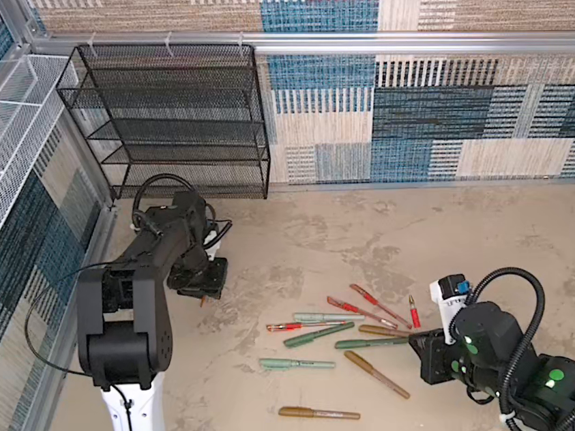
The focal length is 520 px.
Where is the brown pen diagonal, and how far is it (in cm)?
(371, 369), 92.8 cm
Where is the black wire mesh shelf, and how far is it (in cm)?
(160, 120), 111.1 cm
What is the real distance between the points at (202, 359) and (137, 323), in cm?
39.4
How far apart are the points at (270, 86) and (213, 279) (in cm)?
41.6
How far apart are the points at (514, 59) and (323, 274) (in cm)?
57.6
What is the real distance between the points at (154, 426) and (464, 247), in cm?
73.3
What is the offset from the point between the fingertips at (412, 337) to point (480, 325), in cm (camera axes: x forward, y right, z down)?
-20.8, 4.9, -5.5
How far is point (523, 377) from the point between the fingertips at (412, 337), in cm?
22.4
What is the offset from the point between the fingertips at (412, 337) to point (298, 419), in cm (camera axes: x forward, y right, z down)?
7.6, -18.4, 15.5
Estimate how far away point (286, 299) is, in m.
1.03
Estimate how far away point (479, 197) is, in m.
1.20
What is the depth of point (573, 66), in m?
1.03
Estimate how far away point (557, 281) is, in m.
1.06
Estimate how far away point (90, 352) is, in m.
0.59
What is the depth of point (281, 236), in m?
1.14
